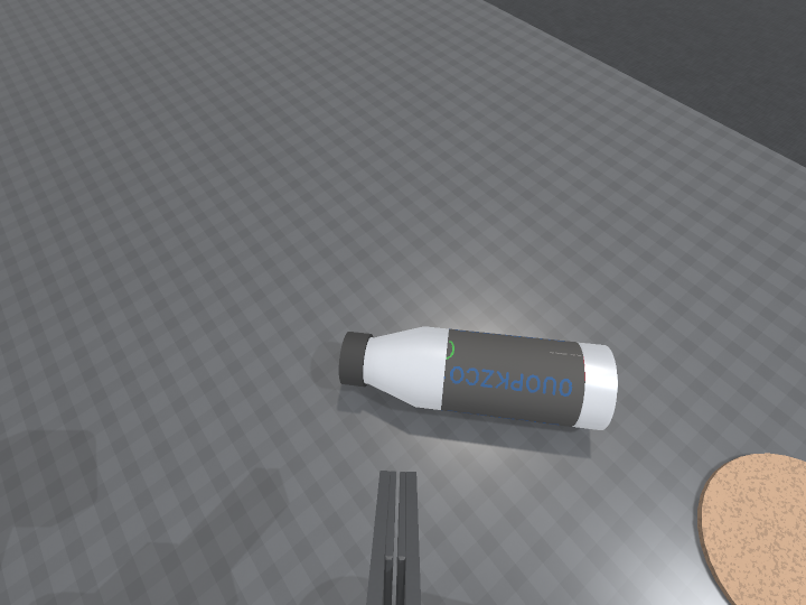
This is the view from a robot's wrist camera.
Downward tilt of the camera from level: 59 deg
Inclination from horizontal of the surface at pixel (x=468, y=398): 59 deg
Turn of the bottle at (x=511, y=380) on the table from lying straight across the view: 8 deg
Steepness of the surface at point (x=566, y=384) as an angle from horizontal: 24 deg
